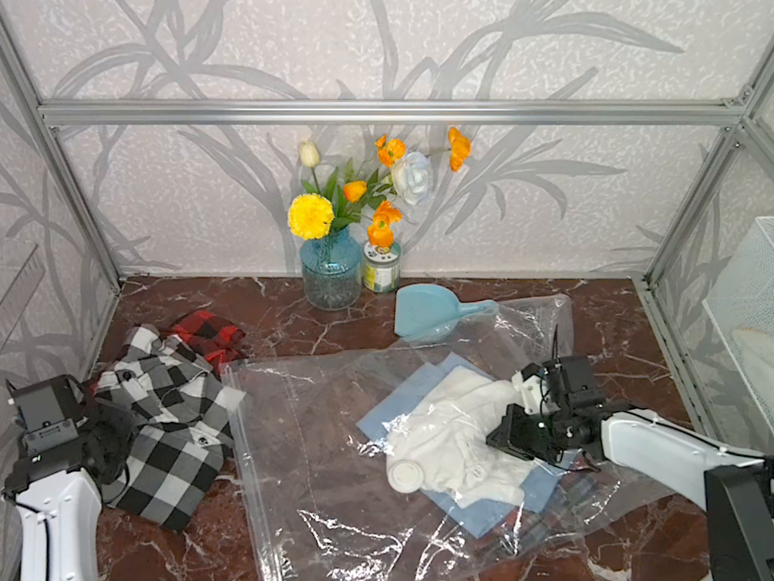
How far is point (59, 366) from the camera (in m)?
1.08
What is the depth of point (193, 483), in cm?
90.5
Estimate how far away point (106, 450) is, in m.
0.70
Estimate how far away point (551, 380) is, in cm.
78.6
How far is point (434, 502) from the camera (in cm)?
88.7
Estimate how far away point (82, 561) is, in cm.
47.4
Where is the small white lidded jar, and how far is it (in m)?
(380, 275), 1.175 m
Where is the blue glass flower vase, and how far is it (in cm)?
(333, 280), 110.0 cm
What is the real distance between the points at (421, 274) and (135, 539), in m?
0.77
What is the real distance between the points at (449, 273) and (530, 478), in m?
0.53
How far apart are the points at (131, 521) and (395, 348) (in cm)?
54.9
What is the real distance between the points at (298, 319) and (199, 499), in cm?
41.1
